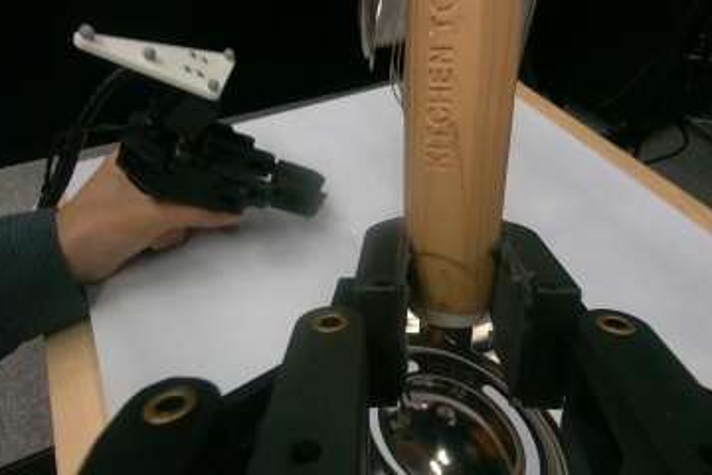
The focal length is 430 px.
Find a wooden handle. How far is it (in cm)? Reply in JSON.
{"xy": [461, 32], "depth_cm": 8.2}
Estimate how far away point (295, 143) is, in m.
0.46
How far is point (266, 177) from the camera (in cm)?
35.1
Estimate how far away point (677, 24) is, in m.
1.24
